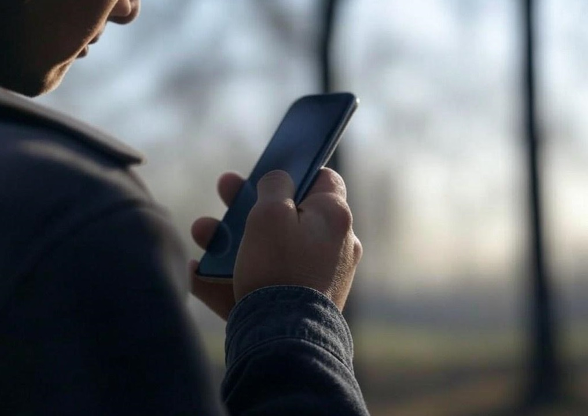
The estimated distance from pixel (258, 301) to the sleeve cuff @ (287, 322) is four centimetres.
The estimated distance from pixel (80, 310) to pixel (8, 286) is five centimetres.
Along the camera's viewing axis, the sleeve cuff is one hundred eleven centimetres out.
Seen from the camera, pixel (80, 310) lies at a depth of ninety-four centimetres.
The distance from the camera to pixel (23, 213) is ninety-four centimetres.
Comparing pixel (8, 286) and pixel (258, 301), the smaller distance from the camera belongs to pixel (8, 286).
